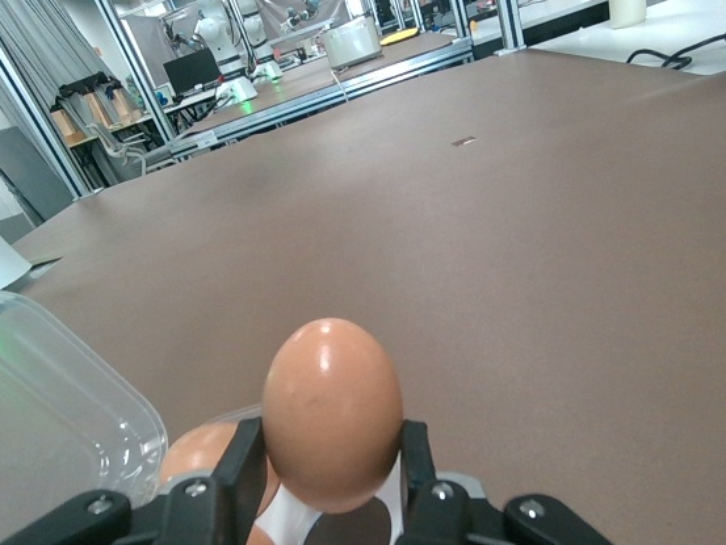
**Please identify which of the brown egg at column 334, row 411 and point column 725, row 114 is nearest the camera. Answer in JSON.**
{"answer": "brown egg at column 334, row 411"}

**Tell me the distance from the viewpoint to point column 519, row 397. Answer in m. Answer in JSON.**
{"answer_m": 0.238}

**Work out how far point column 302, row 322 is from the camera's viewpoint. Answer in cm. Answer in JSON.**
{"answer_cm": 36.6}

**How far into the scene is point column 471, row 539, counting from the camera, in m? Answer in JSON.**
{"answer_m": 0.107}

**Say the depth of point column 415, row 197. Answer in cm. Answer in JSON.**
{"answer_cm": 51.8}

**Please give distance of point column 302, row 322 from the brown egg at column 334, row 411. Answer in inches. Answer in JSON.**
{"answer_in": 9.0}

